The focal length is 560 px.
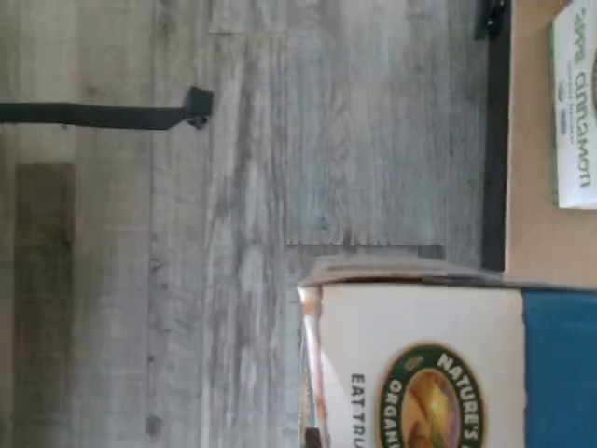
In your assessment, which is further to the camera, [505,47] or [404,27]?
[404,27]

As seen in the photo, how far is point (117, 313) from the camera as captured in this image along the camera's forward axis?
482 millimetres

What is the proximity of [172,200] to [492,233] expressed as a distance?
262 millimetres

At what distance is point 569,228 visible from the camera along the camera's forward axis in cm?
37.6

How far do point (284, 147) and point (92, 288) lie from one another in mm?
204

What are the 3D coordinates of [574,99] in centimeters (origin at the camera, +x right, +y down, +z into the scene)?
(16.1, -8.1, 34.0)

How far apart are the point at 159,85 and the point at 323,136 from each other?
0.15 m

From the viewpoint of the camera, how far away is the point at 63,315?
19.13 inches

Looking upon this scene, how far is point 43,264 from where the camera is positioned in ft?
1.60

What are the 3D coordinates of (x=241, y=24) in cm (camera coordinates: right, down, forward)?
(-5.5, -17.7, 47.9)

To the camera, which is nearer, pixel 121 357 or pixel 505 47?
pixel 505 47

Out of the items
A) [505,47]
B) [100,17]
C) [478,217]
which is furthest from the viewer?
[100,17]

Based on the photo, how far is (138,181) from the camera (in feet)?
1.58

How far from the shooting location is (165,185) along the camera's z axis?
0.48 m

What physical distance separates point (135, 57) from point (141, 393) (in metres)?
0.29

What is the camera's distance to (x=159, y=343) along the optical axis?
0.48 metres

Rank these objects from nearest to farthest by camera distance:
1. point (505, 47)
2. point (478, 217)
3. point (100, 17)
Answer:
point (505, 47), point (478, 217), point (100, 17)

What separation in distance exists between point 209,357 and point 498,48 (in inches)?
13.18

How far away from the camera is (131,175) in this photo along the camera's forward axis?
48.4 centimetres

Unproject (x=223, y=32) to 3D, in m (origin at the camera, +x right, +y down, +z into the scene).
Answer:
(-0.071, -0.171, 0.480)

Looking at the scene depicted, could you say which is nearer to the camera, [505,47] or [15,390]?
[505,47]

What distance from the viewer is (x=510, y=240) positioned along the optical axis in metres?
0.38

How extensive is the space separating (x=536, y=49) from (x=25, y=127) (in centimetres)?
41.6
